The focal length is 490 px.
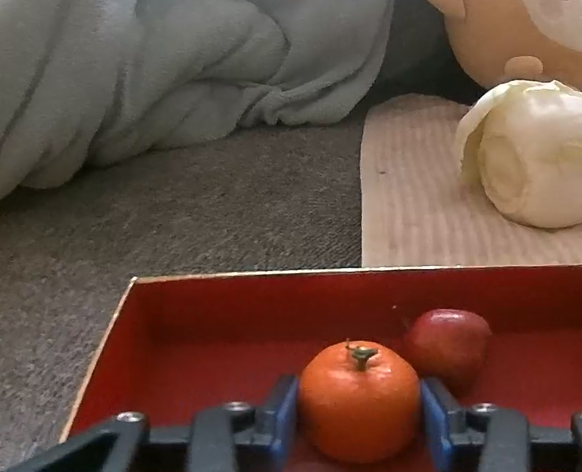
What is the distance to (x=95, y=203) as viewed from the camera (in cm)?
32.0

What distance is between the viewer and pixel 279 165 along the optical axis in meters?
0.343

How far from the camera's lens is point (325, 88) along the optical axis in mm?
393

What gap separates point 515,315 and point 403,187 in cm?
12.7

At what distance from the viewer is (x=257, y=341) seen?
191mm

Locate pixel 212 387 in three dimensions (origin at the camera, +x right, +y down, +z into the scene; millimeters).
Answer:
(-30, 56, 175)

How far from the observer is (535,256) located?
22.7cm

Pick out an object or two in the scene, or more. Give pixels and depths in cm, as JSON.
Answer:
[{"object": "monkey plush", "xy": [531, 17], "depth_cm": 30.5}, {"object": "red tray", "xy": [414, 274], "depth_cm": 17.7}, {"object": "rumpled grey-blue blanket", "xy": [87, 51], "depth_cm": 28.6}, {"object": "napa cabbage", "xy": [564, 161], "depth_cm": 22.6}, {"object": "beige mat", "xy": [414, 208], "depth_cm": 25.9}, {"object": "small red apple", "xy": [446, 347], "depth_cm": 15.4}]

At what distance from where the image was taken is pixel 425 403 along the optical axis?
12.7 cm

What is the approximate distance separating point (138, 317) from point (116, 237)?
4.44 inches

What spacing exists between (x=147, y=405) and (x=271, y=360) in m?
0.051

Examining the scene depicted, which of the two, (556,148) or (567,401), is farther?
(556,148)

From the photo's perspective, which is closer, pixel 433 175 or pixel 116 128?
pixel 433 175

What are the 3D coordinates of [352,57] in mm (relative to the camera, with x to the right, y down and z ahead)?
(48, -150, 388)

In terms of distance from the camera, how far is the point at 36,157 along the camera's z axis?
0.943 feet

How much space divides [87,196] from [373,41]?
25.7 cm

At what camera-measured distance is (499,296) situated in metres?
0.178

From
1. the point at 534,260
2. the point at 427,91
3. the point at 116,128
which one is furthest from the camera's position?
the point at 427,91
